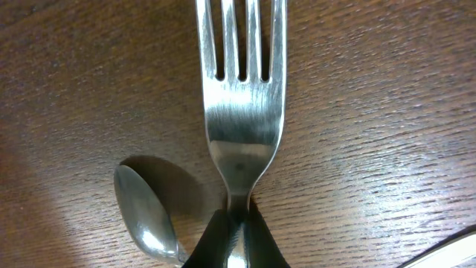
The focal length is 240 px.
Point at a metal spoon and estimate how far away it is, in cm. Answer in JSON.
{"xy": [146, 217], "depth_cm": 9.6}
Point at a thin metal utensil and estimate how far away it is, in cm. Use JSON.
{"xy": [243, 103], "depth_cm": 7.7}
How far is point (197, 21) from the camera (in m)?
0.072
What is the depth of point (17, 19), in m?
0.079
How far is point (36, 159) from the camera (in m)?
0.099
